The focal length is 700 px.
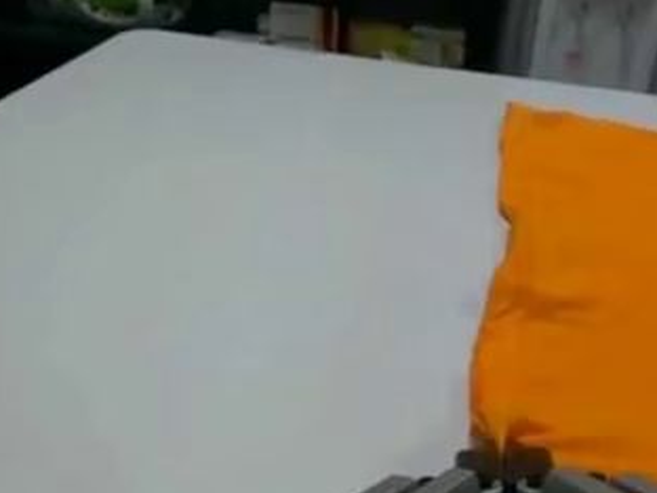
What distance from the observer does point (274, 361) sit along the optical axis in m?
0.305

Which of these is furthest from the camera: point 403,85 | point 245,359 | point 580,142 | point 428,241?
point 403,85

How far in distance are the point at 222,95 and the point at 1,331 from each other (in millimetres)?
313

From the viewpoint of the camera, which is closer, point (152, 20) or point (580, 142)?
point (580, 142)

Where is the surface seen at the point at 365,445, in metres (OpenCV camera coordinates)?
(0.014, 0.076, 0.262)

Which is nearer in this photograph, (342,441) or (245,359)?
(342,441)

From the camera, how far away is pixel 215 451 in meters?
0.261

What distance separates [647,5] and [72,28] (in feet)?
4.460

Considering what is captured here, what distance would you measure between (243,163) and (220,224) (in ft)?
0.271

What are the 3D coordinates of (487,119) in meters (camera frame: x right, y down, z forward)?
(0.133, -0.106, 0.573)

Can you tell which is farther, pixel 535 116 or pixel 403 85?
pixel 403 85

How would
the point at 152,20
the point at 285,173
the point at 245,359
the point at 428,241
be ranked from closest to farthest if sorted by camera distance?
the point at 245,359 < the point at 428,241 < the point at 285,173 < the point at 152,20

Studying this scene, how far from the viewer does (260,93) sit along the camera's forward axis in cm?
59.8

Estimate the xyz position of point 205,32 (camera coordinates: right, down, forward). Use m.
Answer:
(-0.322, -0.580, 2.038)

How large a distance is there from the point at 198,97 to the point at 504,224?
281mm

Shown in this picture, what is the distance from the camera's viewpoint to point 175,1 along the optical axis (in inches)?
77.00

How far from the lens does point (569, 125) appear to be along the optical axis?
55.1 cm

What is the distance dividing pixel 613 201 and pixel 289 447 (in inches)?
11.35

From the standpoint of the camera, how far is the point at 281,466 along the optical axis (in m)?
0.254

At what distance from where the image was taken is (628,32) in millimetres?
1524

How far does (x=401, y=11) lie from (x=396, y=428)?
5.866 ft

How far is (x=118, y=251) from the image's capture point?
0.382 meters

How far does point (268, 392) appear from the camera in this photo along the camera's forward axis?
0.288 meters
